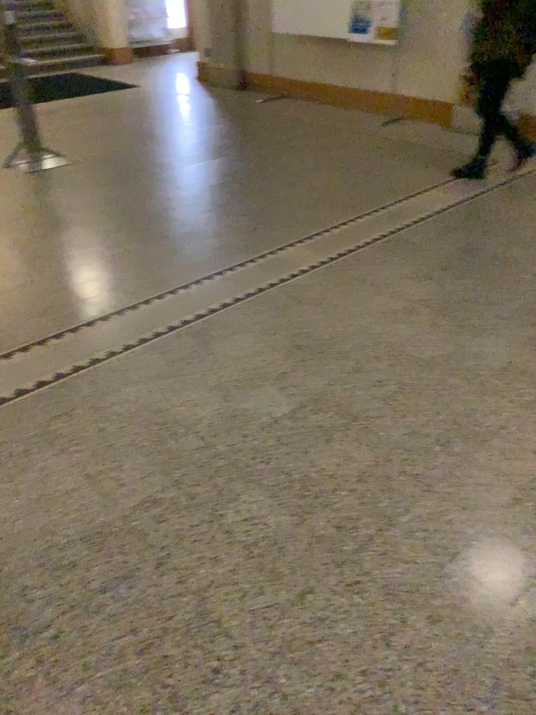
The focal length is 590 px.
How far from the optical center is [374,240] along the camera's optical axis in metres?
3.70

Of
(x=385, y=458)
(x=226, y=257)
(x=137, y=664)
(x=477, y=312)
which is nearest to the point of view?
(x=137, y=664)

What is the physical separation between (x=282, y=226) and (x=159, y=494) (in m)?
2.41

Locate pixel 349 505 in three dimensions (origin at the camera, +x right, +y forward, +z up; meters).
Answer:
(0.26, 1.89, -0.50)

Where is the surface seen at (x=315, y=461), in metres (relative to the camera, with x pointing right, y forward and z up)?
(0.17, 2.06, -0.39)

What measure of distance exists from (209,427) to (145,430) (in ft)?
0.79

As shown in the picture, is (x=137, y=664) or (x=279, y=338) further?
(x=279, y=338)

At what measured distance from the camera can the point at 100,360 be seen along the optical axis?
2.63 meters

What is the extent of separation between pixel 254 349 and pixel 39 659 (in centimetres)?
152

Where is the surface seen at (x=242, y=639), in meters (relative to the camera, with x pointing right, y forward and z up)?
(-0.06, 1.51, -0.74)

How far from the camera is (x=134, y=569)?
170 cm

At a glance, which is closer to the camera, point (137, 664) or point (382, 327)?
point (137, 664)

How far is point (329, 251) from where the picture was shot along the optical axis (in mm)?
3570

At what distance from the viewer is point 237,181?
15.5 feet

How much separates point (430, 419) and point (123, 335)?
1461 millimetres

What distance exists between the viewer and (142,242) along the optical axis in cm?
372

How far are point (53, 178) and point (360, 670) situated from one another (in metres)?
4.51

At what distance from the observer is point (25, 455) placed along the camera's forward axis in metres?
2.12

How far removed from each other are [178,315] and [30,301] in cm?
83

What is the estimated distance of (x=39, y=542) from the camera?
1.79 meters

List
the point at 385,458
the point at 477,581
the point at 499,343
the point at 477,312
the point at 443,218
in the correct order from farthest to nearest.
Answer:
the point at 443,218, the point at 477,312, the point at 499,343, the point at 385,458, the point at 477,581

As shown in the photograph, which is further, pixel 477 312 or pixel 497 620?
pixel 477 312

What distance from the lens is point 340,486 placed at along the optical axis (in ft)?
6.44
